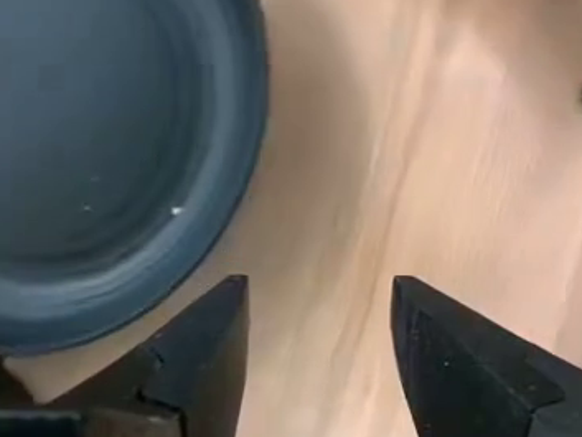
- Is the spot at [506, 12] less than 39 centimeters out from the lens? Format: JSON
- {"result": true}
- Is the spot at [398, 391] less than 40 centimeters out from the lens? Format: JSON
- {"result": true}
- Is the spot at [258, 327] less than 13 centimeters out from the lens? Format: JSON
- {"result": false}
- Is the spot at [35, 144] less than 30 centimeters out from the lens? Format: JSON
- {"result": true}
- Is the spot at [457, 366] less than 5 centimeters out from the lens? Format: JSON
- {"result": false}
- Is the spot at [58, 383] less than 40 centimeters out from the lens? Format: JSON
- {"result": true}
